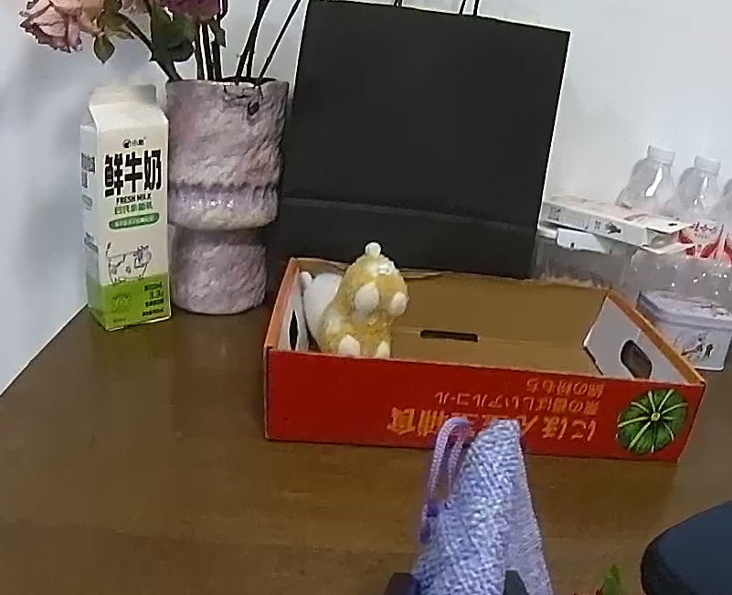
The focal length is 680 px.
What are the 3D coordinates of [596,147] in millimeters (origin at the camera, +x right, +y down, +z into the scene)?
(261, -182, 754)

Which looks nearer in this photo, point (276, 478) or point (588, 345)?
point (276, 478)

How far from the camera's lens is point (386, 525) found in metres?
0.398

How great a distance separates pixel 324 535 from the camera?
0.385 m

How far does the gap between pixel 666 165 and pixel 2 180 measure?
80.0cm

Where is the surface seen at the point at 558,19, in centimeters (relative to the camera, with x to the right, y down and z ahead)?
(20.5, -32.2, 70.7)

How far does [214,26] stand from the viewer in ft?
1.888

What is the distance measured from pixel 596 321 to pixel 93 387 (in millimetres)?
496

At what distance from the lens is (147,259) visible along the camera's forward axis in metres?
0.651

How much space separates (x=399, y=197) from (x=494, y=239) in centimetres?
10.3

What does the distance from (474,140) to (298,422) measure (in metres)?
0.330

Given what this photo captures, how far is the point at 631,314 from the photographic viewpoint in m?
0.619

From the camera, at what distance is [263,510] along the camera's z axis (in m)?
0.403

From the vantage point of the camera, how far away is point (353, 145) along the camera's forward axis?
653mm

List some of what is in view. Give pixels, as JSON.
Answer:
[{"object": "red box", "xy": [487, 406]}]

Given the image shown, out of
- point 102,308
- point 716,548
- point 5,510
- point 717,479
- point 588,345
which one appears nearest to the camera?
point 716,548

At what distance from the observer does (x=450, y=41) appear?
0.617 metres

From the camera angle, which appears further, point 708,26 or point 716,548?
point 708,26
